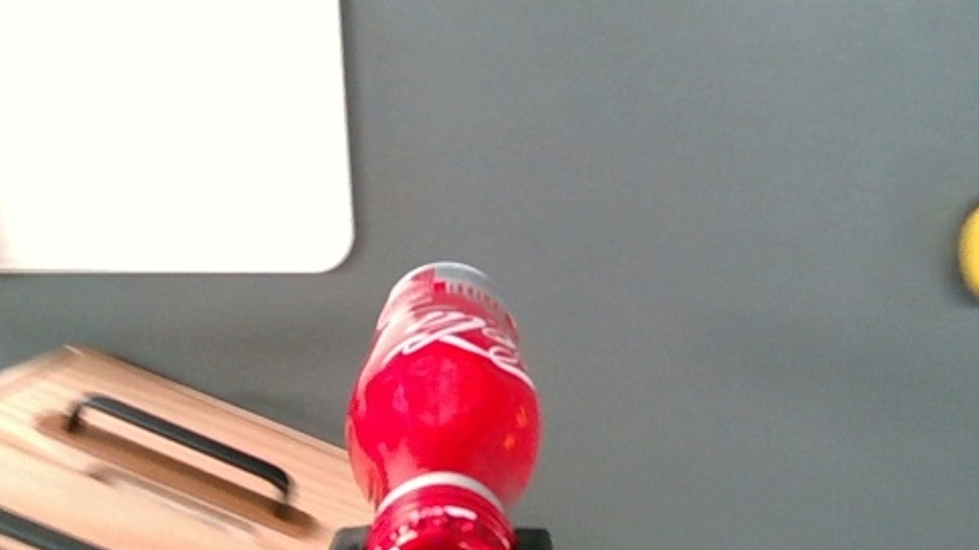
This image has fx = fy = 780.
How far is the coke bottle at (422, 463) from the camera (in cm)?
18.1
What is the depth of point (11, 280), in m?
0.643
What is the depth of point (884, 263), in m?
0.578
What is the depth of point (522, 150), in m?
0.581
